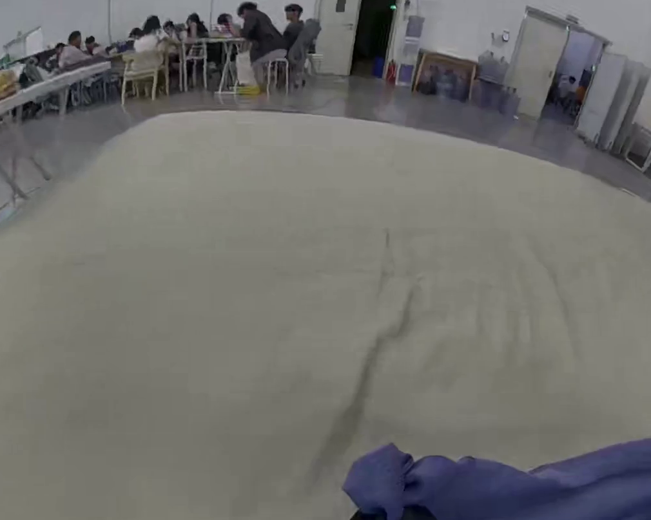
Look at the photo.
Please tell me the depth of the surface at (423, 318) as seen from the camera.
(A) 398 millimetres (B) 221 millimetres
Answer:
A
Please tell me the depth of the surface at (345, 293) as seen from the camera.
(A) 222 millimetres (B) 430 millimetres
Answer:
B
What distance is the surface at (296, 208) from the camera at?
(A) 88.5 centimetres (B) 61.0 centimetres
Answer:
B
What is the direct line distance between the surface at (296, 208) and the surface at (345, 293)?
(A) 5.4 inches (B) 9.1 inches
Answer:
B
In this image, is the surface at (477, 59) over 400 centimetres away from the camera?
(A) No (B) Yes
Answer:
B
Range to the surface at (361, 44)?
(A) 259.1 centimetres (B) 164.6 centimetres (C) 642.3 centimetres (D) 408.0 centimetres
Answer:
C
